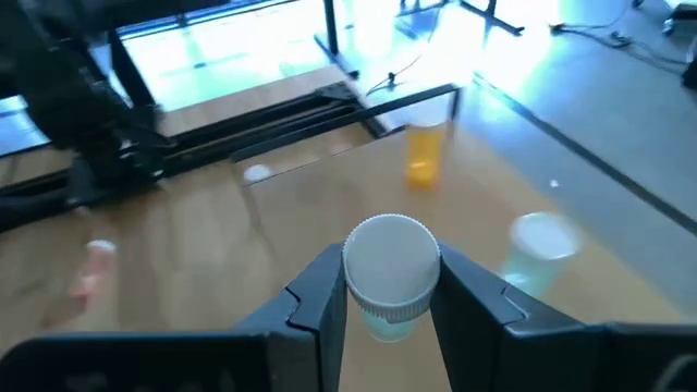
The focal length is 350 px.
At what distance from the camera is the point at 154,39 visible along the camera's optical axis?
2.95 metres

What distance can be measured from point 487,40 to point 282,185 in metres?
2.69

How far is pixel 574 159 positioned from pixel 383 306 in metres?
1.89

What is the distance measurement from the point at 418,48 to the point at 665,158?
1.61 meters

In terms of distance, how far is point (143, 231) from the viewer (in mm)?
450

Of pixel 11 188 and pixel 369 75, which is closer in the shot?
pixel 11 188

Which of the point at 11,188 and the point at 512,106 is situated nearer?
the point at 11,188

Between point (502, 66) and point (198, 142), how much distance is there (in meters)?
2.22

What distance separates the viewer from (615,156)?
1.66 meters

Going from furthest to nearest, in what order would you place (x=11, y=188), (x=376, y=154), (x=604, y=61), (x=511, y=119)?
(x=604, y=61)
(x=511, y=119)
(x=11, y=188)
(x=376, y=154)

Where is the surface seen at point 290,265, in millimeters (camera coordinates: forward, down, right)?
(230, 45, -43)

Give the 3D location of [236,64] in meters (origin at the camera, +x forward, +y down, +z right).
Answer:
(2.568, -0.965, -0.873)

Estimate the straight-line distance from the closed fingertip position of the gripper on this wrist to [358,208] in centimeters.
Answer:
15.1

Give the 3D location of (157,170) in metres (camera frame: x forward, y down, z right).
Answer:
(0.493, -0.037, -0.280)

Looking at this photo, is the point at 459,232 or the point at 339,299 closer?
the point at 339,299

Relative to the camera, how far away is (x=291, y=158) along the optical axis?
0.53m

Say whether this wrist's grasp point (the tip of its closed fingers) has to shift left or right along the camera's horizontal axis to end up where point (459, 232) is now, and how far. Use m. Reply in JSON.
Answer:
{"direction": "right", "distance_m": 0.059}

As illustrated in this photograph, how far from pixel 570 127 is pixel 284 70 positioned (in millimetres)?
1817

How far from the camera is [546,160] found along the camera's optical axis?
1669 millimetres

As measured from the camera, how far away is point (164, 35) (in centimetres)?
298.7

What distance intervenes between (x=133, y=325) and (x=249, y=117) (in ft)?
1.14

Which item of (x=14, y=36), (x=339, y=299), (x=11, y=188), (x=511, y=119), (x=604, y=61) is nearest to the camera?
(x=339, y=299)

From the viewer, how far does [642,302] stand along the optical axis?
20.2 cm

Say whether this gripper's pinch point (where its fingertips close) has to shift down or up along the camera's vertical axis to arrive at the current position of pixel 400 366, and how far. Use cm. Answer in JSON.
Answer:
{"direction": "down", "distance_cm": 7.1}

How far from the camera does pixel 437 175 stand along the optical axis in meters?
0.28

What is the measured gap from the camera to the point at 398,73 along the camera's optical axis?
2.31 meters

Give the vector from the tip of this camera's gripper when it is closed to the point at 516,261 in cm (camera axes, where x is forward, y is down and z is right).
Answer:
(6.1, 1.3, 6.7)
